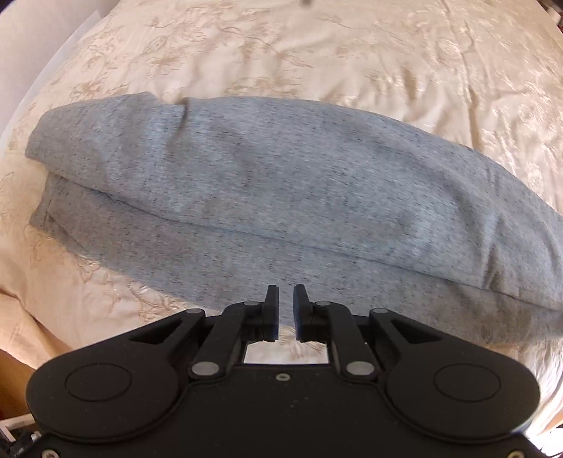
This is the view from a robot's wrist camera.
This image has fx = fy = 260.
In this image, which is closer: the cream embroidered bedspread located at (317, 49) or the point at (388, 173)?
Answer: point at (388, 173)
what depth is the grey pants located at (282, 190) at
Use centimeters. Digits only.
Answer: 24.6
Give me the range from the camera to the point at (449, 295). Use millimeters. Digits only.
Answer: 218
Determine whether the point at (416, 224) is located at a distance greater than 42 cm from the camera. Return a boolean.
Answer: false
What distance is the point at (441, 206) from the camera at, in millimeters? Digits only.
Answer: 238
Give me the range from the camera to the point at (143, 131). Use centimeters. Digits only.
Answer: 25.2
